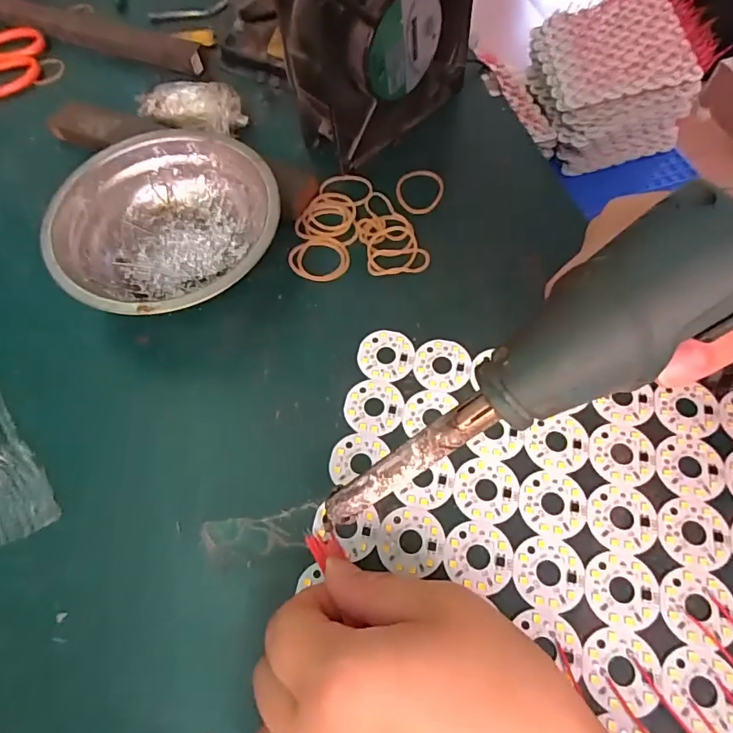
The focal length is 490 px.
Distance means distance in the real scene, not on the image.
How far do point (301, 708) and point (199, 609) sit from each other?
0.084 meters

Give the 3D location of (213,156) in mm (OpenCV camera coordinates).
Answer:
(-95, -131, 306)

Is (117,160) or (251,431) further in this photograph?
(117,160)

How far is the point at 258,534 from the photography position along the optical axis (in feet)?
0.764

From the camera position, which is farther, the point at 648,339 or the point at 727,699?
the point at 727,699

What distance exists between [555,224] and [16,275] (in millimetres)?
339

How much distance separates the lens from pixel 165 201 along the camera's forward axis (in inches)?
12.57

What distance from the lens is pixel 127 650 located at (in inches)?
8.39

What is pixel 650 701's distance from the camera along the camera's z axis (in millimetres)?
195

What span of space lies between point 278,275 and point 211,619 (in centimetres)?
18.7

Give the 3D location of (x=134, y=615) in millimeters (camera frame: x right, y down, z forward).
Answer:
(-103, 111, 219)

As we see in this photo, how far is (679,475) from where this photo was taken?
234mm

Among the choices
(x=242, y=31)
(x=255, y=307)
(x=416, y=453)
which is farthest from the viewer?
(x=242, y=31)

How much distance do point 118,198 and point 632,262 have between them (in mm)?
293

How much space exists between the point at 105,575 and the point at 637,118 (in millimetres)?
1022

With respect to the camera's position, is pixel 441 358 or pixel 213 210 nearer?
pixel 441 358

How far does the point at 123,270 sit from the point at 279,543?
0.191m

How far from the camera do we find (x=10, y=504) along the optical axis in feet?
0.794

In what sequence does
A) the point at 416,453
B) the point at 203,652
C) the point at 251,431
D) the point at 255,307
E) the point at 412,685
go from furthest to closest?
1. the point at 255,307
2. the point at 251,431
3. the point at 203,652
4. the point at 416,453
5. the point at 412,685

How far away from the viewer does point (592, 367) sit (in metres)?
0.150

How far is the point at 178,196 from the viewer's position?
0.320 metres

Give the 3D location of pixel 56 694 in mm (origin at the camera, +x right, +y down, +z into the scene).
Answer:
(-131, 139, 208)

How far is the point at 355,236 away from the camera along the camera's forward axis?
308mm
